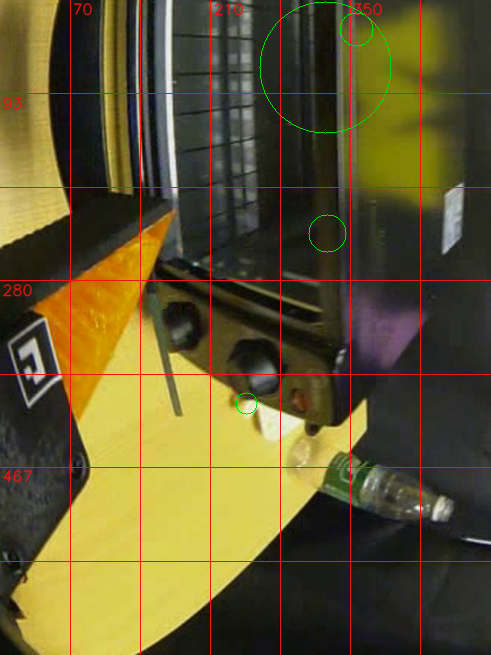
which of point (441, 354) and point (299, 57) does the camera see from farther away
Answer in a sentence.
Between point (299, 57) and point (441, 354), the one that lies farther from the camera is point (441, 354).

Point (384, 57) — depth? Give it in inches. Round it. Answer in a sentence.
The camera sees point (384, 57) at a depth of 7 inches.

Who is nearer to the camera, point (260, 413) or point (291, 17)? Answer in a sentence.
In this photo, of point (260, 413) and point (291, 17), the one closer to the camera is point (291, 17).

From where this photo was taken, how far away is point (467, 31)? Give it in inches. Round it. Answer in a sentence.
The range from the camera to point (467, 31) is 19 inches.

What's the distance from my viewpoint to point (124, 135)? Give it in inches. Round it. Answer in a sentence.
Along the camera's viewing axis, point (124, 135) is 12 inches out.

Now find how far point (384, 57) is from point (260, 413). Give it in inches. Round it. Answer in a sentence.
From point (260, 413) to point (384, 57) it is 15 inches.

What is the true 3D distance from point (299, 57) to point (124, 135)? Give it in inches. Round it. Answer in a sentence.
The distance separating point (299, 57) and point (124, 135) is roughly 7 inches.

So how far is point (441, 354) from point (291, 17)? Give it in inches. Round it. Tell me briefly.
Straight-line distance, point (441, 354) to point (291, 17): 25 inches.

